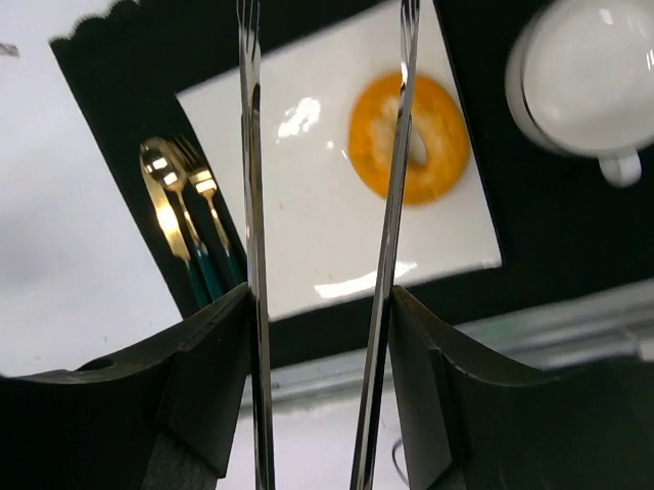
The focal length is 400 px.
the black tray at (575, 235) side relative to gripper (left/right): Right.
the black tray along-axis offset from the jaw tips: 13.0 cm.
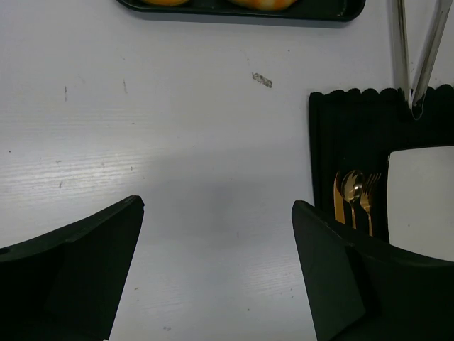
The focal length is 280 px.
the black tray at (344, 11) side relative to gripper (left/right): Right.
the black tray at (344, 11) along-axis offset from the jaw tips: 35.7 cm.
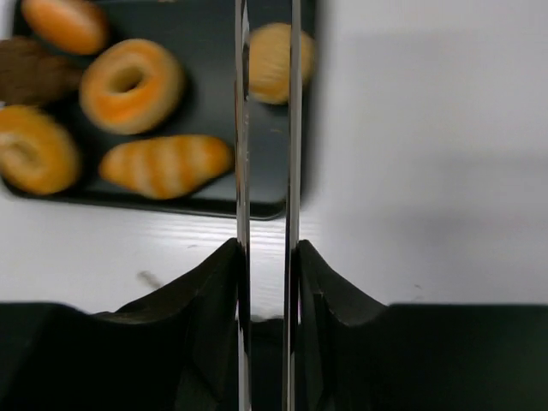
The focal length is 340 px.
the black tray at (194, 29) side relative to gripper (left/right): Left.
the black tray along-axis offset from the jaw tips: 27.5 cm.
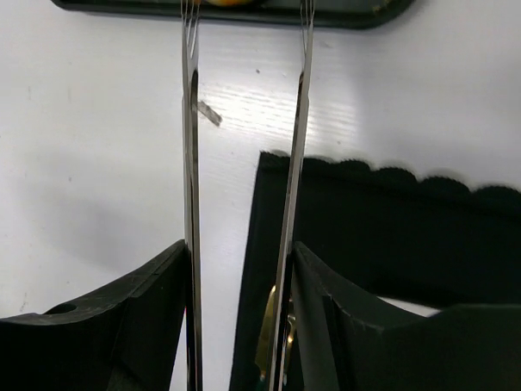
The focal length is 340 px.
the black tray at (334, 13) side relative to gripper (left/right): Right.
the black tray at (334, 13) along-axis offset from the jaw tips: 18.4 cm.
